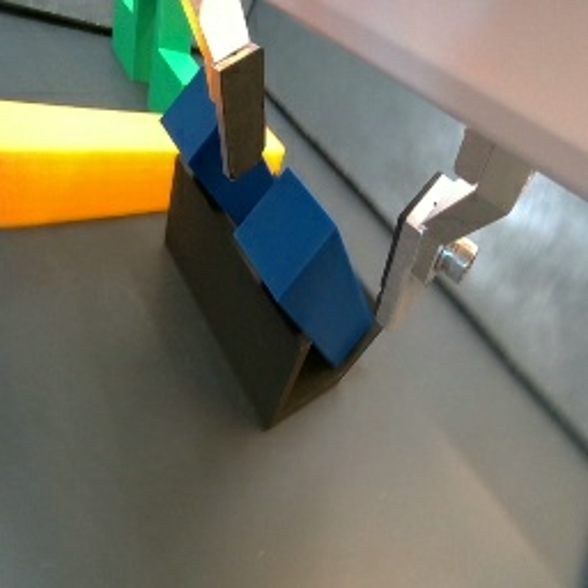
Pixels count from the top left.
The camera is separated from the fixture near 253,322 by 6.9 in.
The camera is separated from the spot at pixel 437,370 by 10.6 in.
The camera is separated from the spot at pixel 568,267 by 12.4 in.
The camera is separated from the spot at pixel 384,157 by 15.6 in.
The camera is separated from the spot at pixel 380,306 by 4.8 in.
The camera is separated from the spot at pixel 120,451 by 5.9 in.
